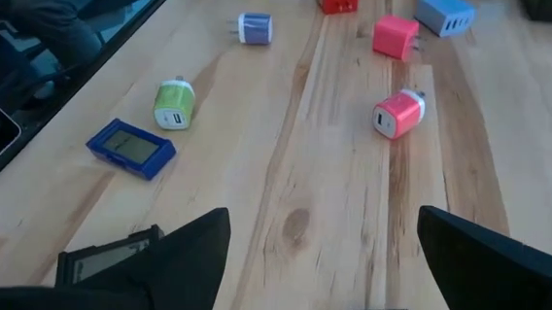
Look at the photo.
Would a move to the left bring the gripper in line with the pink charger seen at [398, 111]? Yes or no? no
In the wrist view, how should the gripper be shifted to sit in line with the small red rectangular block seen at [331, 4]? right: 2.8 centimeters / up: 10.6 centimeters
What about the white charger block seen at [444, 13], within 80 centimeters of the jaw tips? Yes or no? yes
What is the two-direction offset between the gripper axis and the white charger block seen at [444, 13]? right: 15.8 centimeters / up: 9.2 centimeters
